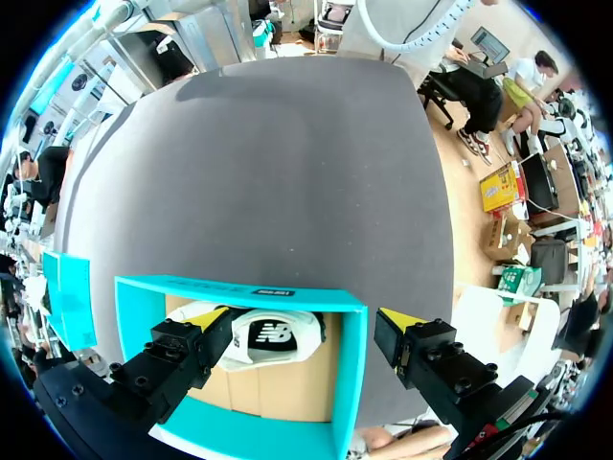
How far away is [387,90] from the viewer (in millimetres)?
403

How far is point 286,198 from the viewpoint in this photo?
0.364m

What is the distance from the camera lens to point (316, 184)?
0.366m

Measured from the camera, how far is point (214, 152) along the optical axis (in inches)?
15.31

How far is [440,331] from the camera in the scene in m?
0.063

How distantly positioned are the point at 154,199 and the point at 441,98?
7.023 ft

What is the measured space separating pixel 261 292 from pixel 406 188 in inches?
12.86

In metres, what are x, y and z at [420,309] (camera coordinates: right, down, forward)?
(0.221, 0.141, 0.322)

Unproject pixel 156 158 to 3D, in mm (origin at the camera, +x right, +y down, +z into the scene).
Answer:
(-389, -200, 400)

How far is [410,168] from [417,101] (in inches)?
9.47

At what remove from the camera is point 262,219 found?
0.360m

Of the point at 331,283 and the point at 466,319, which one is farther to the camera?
the point at 466,319

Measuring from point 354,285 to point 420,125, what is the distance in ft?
1.338

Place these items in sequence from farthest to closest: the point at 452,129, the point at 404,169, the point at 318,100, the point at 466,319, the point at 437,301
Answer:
1. the point at 452,129
2. the point at 466,319
3. the point at 318,100
4. the point at 404,169
5. the point at 437,301

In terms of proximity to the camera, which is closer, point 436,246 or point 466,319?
point 436,246

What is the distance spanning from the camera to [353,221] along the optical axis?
0.353m

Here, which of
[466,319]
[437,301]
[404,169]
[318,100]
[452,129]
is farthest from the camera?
[452,129]

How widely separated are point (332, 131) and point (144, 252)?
50.4 centimetres

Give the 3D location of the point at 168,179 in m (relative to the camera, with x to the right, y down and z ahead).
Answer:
(-0.321, -0.130, 0.386)

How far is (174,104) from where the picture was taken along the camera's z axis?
1.415 ft

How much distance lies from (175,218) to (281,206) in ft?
0.766

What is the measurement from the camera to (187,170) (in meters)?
0.387

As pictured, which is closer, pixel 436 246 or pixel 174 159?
pixel 436 246
